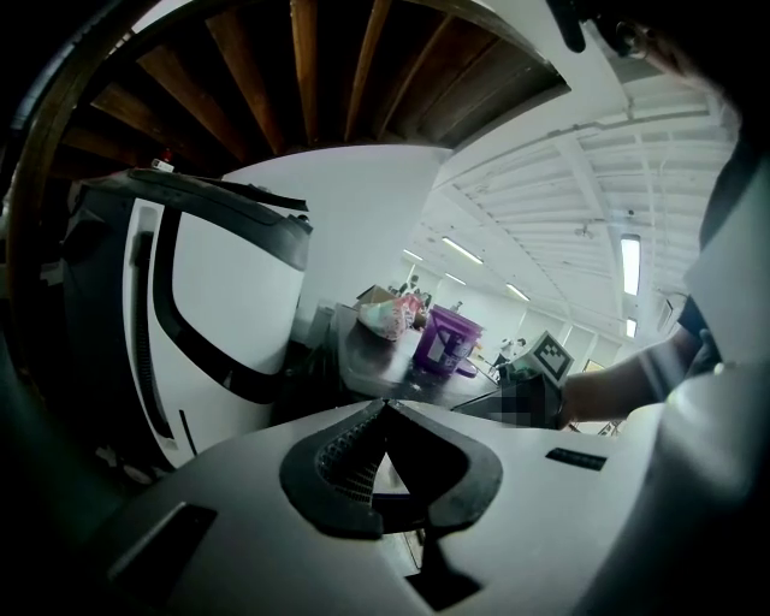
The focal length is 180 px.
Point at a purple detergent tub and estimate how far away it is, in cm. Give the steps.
Pixel: (445, 343)
Endpoints: (422, 333), (468, 354)
Span in pixels = sqrt((468 - 422)**2 + (354 - 333)**2) = 51 px
Actual span ~ 14.1 cm
Distance = focal length * actual span / span in pixels = 180 * 14.1 / 51 = 49.8 cm
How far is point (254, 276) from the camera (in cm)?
30.4
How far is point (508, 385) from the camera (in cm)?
21.2
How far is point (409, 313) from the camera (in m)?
0.652
